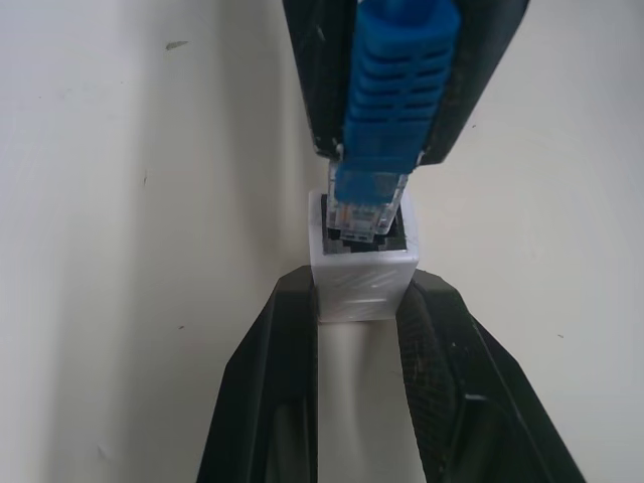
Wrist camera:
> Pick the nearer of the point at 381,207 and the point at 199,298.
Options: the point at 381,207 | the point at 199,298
the point at 381,207
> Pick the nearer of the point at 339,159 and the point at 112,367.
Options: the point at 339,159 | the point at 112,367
the point at 339,159
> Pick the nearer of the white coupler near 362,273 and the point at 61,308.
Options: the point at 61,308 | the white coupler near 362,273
the white coupler near 362,273
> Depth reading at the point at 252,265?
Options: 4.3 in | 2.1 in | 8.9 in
4.3 in
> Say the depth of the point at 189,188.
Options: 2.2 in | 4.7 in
4.7 in
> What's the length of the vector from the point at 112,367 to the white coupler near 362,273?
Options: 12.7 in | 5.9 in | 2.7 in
2.7 in
